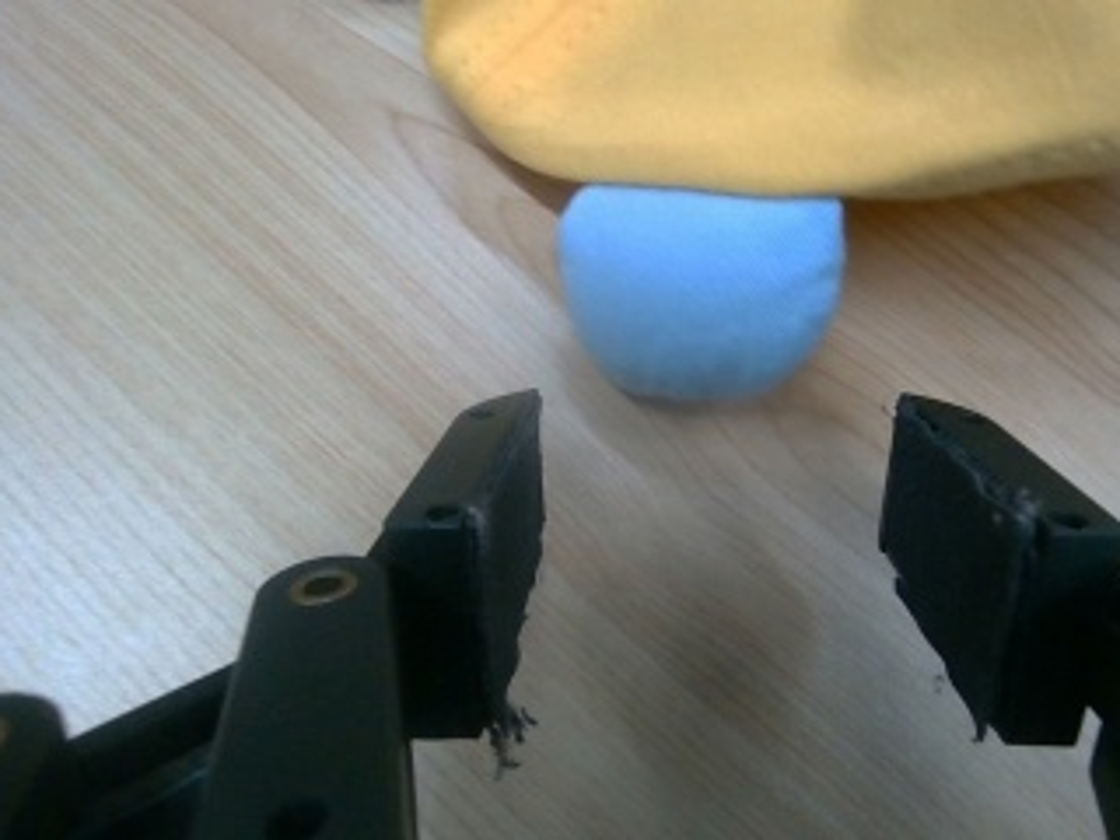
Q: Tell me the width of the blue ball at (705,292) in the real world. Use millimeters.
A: 42 millimeters
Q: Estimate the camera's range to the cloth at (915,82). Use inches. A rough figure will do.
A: 4 inches
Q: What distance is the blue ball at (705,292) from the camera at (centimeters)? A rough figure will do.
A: 11 centimeters
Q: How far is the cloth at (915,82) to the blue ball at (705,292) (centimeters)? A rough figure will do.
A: 4 centimeters
